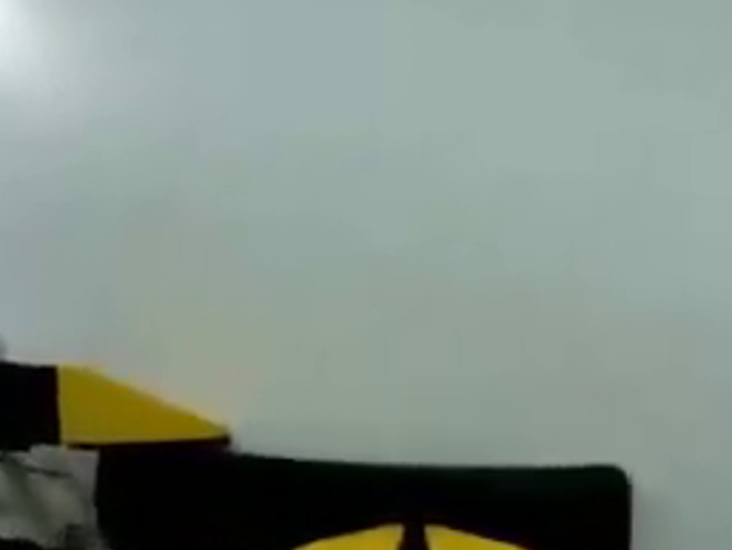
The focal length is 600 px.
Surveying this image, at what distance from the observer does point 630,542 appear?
107 mm

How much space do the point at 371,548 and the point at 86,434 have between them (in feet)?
0.270

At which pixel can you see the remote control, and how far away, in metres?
(374,508), 0.126 metres

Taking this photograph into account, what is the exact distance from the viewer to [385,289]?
0.158m

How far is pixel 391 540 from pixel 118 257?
0.149m

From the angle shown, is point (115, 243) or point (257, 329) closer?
point (257, 329)

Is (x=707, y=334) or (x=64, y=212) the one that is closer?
(x=707, y=334)

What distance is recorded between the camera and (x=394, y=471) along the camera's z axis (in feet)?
0.429

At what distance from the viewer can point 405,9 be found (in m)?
0.177

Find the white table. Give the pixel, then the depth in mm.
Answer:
(630, 18), 146 mm

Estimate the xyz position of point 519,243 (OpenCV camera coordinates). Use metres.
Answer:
(0.038, -0.008, 0.146)

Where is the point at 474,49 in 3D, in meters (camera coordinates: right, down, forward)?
(0.031, -0.065, 0.164)

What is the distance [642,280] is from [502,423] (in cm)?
4.7

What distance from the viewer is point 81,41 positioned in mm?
255

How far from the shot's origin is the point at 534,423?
0.134 m

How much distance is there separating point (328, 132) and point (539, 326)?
8.5 cm

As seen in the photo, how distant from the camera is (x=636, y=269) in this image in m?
0.132

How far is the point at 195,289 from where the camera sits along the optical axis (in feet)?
0.606

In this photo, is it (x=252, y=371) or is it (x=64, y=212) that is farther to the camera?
(x=64, y=212)
